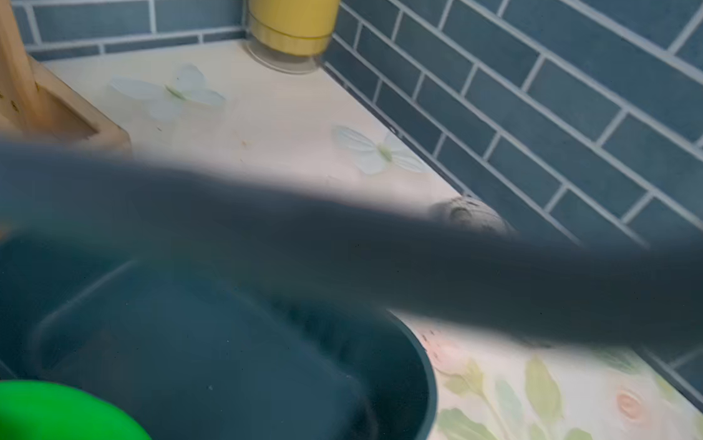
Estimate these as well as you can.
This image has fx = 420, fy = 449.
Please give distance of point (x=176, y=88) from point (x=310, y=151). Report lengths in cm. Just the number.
16.1
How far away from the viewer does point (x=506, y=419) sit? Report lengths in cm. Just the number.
30.7
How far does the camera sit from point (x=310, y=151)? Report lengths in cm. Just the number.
45.7
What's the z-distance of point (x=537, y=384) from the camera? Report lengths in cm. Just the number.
33.7
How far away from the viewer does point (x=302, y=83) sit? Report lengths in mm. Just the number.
544
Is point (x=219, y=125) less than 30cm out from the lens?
nope
